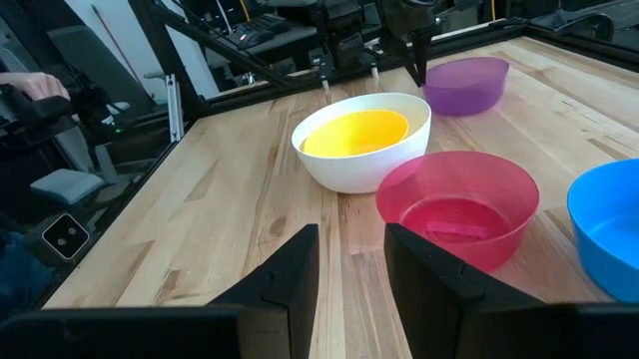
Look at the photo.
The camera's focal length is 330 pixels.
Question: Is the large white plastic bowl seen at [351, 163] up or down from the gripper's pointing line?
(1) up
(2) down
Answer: 2

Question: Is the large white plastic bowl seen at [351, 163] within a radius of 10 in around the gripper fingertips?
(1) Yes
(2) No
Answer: 1

